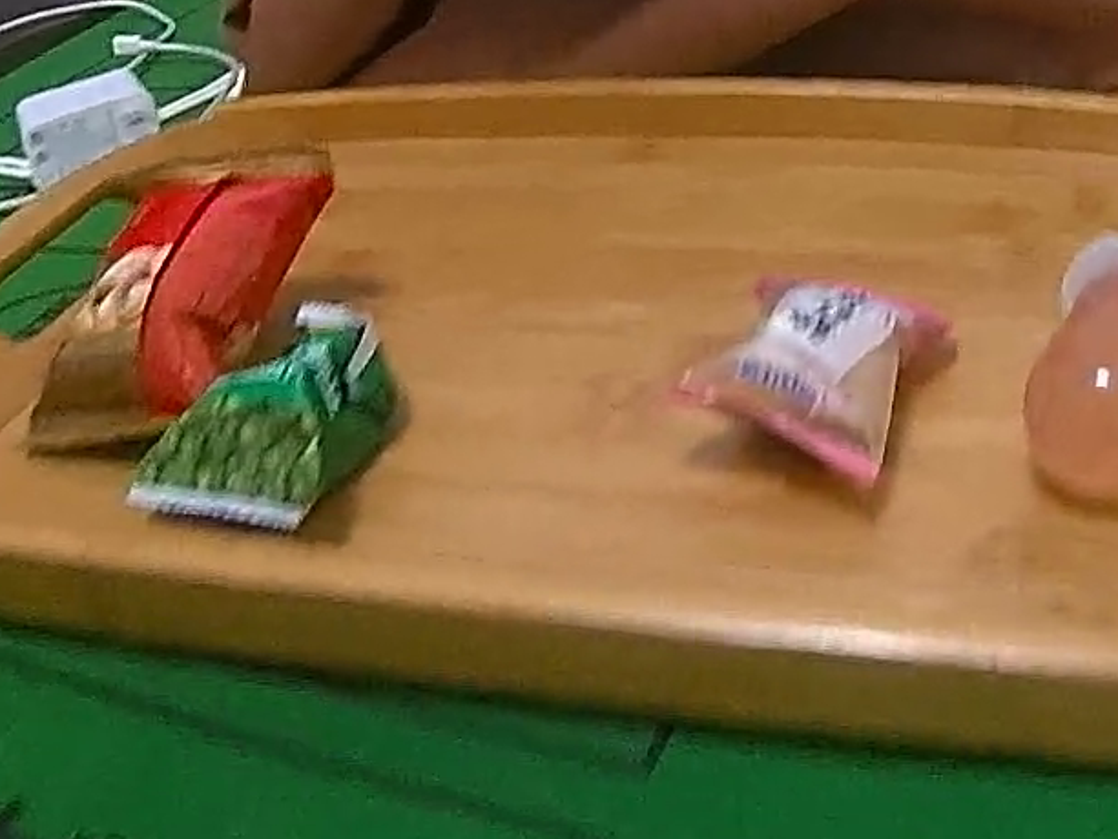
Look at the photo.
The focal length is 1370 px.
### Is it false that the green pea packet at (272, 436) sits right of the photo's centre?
yes

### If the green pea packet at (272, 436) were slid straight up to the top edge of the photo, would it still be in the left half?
yes

